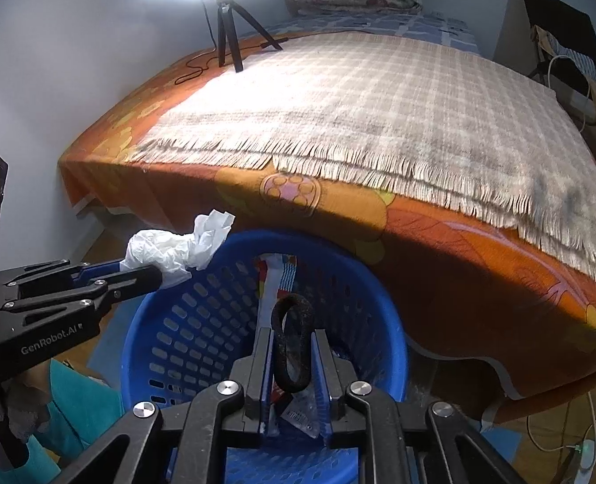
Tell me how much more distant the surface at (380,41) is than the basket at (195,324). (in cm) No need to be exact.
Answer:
about 15 centimeters
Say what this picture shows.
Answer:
Black gripper jaws hold a dark ring-shaped object over a blue plastic basket beside a bed, while another gripper at the left holds a crumpled white tissue or piece of plastic.
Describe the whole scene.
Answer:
A bed with an orange patterned cover and a pale checked, fringed blanket stands against a plain wall, with a black tripod on it. In front of the bed is a blue perforated basket with a few items inside. Black gripper jaws reach in from the bottom holding a dark loop, and another gripper at the left holds something white and crumpled.
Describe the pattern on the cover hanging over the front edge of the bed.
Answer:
It is orange with large floral designs in yellow, red and green tones.
